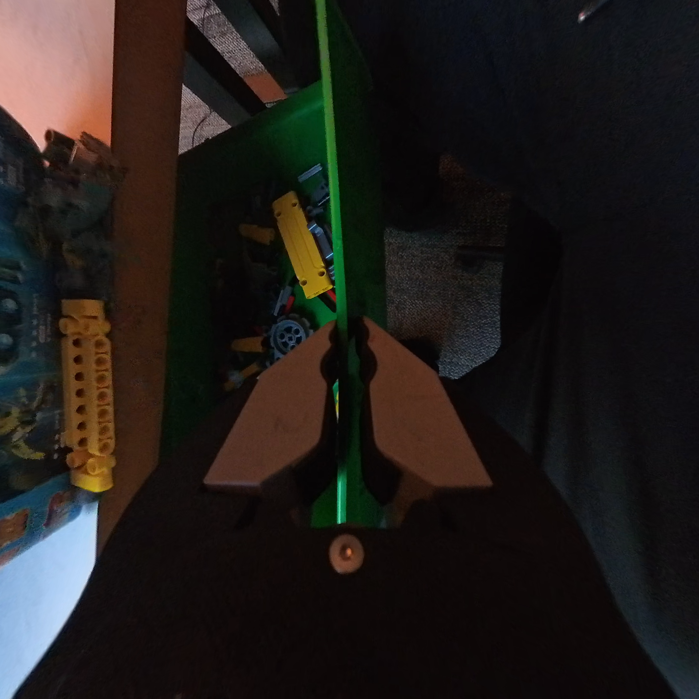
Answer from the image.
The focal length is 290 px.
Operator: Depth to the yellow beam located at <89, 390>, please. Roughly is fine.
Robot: 5in
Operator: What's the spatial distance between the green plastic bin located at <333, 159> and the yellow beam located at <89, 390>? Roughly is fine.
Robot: 6in
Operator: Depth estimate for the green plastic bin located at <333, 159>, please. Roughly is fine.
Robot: 5in
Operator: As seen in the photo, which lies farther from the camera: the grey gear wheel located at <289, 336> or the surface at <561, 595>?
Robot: the grey gear wheel located at <289, 336>
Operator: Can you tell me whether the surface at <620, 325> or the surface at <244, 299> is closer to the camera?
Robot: the surface at <620, 325>
